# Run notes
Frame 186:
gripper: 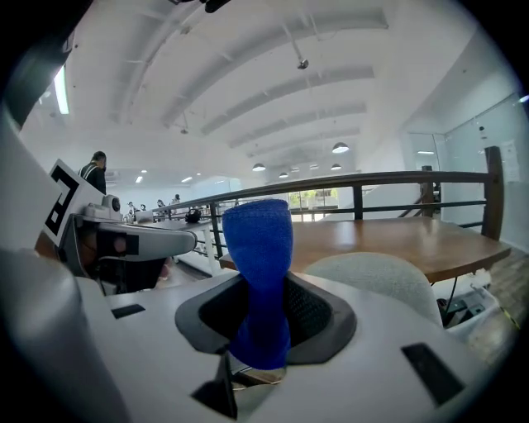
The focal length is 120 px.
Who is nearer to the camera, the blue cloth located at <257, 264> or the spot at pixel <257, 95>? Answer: blue cloth located at <257, 264>
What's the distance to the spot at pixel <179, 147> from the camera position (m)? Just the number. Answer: 3.73
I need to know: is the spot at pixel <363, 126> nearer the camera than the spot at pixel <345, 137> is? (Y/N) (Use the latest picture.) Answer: Y
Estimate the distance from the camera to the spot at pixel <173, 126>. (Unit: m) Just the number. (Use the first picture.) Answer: 2.95
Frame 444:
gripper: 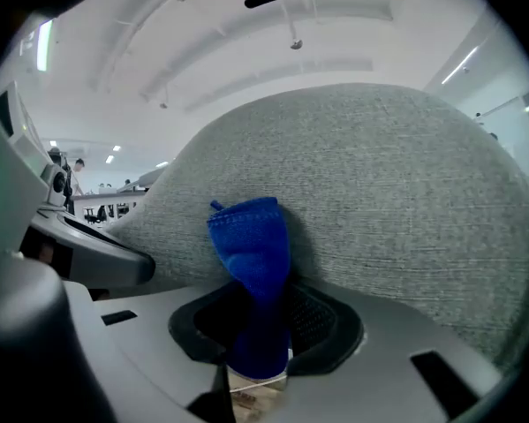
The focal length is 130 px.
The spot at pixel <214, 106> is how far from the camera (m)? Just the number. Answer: 3.51
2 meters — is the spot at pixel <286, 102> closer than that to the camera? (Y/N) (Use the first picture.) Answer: N
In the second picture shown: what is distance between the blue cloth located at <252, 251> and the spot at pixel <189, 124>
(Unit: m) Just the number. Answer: 5.70
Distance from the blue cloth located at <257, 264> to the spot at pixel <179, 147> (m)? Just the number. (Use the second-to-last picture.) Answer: 5.28
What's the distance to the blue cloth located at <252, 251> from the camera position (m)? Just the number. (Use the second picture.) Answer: 0.10
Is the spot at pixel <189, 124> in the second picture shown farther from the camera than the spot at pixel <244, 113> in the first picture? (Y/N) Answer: Y
